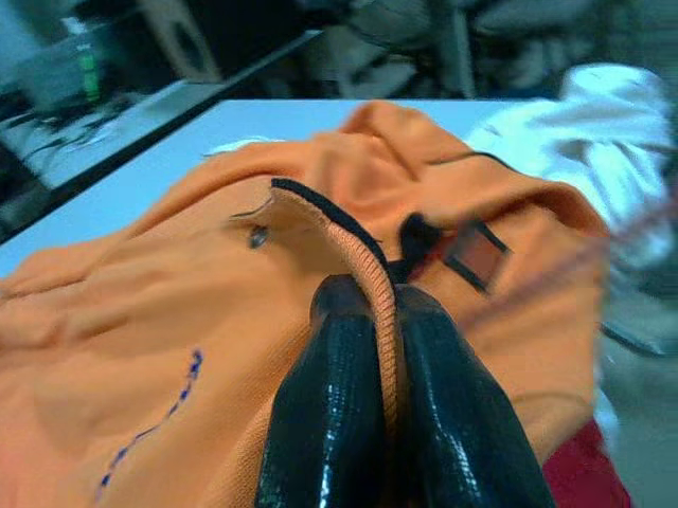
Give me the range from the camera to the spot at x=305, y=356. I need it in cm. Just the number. 6.7
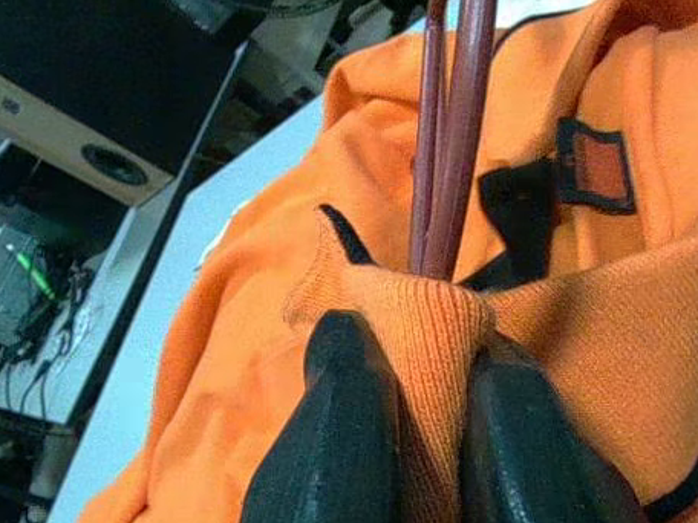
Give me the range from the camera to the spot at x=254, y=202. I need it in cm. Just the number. 38.4
